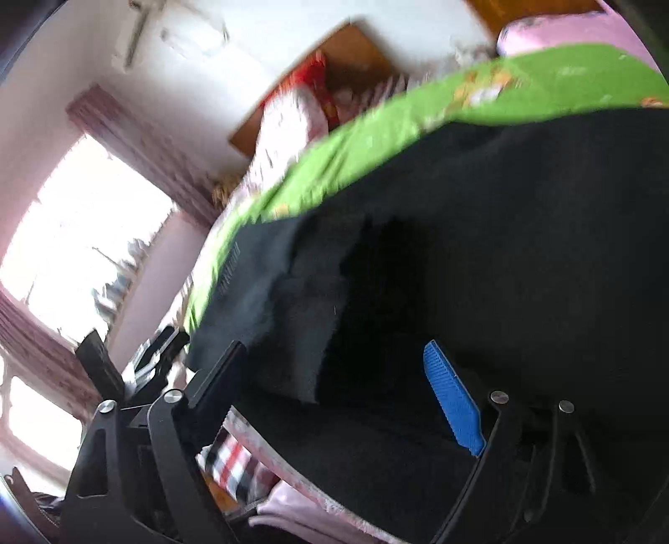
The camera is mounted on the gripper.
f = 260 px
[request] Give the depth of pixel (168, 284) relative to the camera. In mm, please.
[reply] 1965mm
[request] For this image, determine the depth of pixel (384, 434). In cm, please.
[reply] 11.7cm
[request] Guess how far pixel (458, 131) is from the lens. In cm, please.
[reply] 18.5cm
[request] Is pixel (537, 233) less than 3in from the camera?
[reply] No
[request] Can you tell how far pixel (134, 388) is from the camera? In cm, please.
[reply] 18.3cm
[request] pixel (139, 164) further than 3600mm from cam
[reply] No
